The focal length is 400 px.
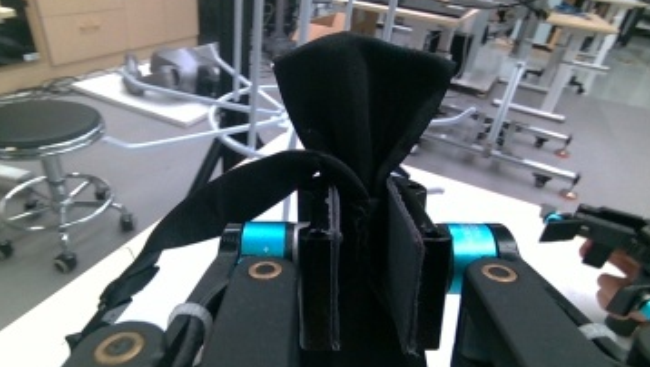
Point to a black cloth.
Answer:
[362,109]

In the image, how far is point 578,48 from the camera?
2.755 meters

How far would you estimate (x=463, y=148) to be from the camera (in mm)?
2115

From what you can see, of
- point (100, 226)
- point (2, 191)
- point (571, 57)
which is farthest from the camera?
point (571, 57)

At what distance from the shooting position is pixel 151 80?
223.9cm

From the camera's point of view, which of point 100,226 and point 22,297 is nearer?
point 22,297

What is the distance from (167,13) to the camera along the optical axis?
2.892 meters

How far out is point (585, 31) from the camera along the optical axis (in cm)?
243.8

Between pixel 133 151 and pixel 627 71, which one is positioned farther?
pixel 627 71

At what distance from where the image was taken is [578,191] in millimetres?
1977

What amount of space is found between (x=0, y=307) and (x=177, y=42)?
97.46 inches

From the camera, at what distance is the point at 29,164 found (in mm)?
1590

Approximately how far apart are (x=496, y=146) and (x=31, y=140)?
2.040m

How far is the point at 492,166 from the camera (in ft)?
6.902

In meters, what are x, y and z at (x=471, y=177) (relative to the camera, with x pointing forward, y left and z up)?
(1.976, -0.729, 0.031)

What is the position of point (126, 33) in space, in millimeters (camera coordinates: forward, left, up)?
(2661, 1349, 1016)

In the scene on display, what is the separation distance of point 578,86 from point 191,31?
3.421 meters

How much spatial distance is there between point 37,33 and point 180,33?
1032 millimetres
